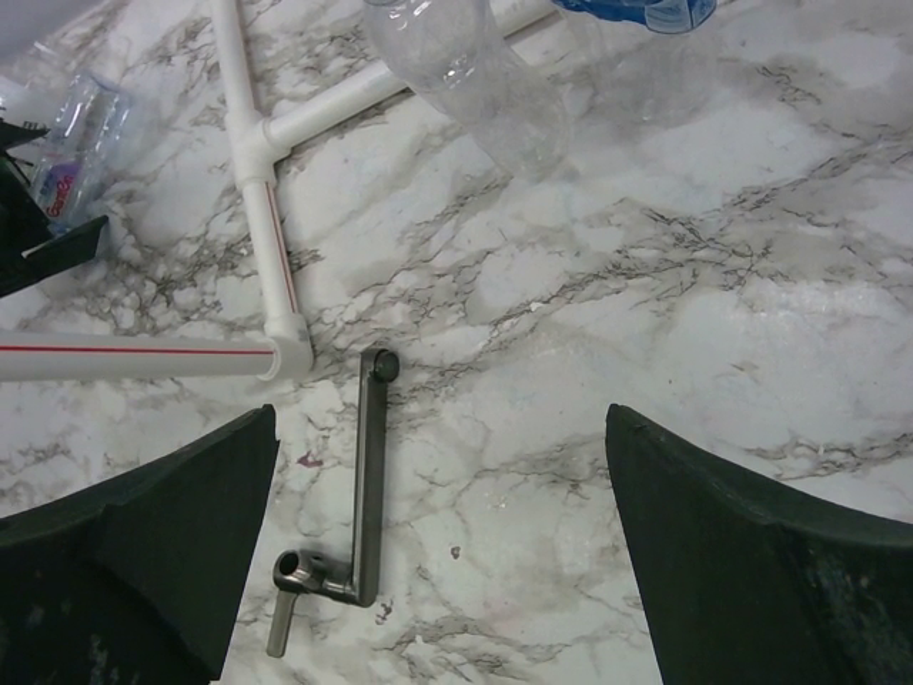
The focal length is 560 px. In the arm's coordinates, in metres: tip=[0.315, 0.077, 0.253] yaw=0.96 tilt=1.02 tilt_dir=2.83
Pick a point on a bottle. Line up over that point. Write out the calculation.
Bottle: pixel (445, 46)
Where the gripper would land: (614, 400)
Gap right in the image ≈ -0.035 m
Gap up in the image ≈ 0.160 m
Image right, in the arm's axes = (cos(yaw), sin(yaw)) = (cos(0.96), sin(0.96)) = (0.574, 0.819)
Image up, in the arm's axes = (-sin(yaw), cos(yaw)) = (-0.819, 0.574)
Move = gap right · image right + gap up · image up = -0.035 · (0.574, 0.819) + 0.160 · (-0.819, 0.574) = (-0.151, 0.063) m
New position = tip + move = (0.315, 0.077) + (-0.151, 0.063) = (0.164, 0.140) m
Length of the move = √((-0.151)² + 0.063²) = 0.164 m
Lined up before the move (within 0.02 m)? 0.164 ≥ 0.02, so no
